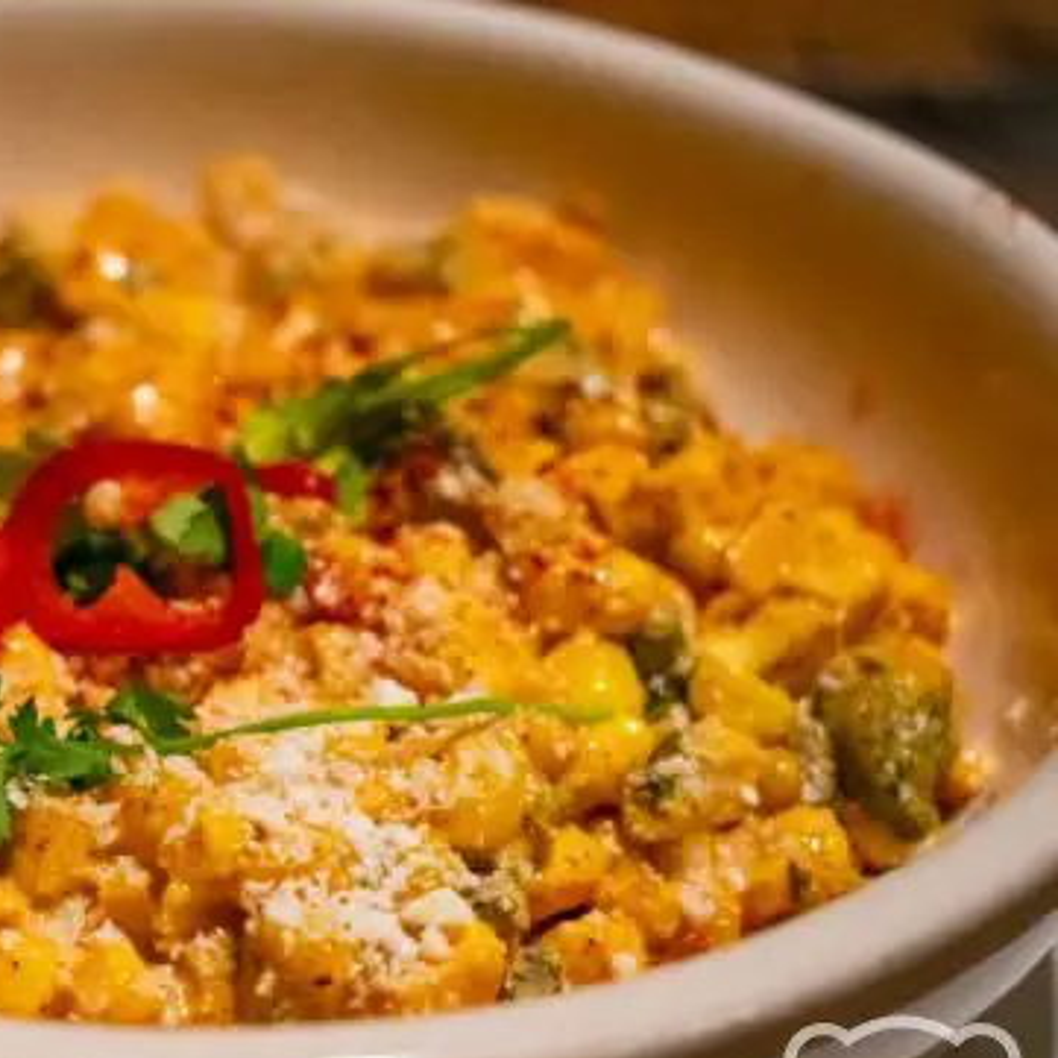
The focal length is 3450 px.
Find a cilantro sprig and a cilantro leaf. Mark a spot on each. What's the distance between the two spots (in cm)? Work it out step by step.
Cilantro sprig: pixel (104, 751), depth ≈ 28.4 cm
Cilantro leaf: pixel (385, 411), depth ≈ 33.3 cm
Difference across the image ≈ 4.1 cm
Depth difference = 33.3 - 28.4 = 4.9 cm
Distance = √(difference across the image² + depth difference²) = √(4.1² + 4.9²) = 6.4 cm
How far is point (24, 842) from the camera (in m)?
0.280
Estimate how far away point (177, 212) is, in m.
0.386
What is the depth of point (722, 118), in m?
0.367
